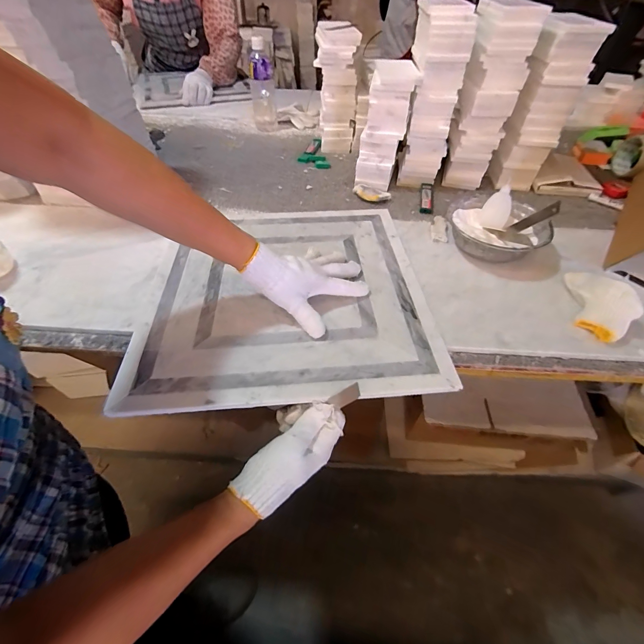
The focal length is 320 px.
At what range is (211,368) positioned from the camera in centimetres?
38.7

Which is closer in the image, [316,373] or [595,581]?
[316,373]

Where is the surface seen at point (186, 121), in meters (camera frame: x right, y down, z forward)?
(-0.424, -0.628, 1.014)

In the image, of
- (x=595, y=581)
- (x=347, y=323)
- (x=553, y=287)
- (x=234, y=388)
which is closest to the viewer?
(x=234, y=388)

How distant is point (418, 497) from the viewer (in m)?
1.087

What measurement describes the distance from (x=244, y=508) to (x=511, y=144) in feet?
2.655

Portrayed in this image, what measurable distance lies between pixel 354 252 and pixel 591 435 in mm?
703

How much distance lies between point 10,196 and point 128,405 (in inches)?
25.41

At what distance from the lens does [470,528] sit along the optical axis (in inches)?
40.00

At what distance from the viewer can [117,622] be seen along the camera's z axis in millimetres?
239

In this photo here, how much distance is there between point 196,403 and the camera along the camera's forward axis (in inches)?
14.00

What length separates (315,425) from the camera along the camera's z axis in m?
0.363

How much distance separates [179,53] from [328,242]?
1.304m

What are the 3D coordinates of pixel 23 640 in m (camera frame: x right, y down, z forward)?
(-0.201, 0.214, 0.218)

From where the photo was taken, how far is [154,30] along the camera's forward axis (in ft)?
3.925

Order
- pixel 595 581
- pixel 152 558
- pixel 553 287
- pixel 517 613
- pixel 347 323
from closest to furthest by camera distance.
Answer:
pixel 152 558 < pixel 347 323 < pixel 553 287 < pixel 517 613 < pixel 595 581

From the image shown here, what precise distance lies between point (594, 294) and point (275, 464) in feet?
1.579

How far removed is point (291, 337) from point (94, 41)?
0.600 m

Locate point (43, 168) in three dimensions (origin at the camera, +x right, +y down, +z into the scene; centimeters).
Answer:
(-23.5, -13.0, 27.3)

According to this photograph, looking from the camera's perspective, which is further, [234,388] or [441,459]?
[441,459]

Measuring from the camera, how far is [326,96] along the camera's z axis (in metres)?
0.791

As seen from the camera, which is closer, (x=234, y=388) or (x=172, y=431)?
(x=234, y=388)

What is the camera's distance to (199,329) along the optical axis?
1.400 feet
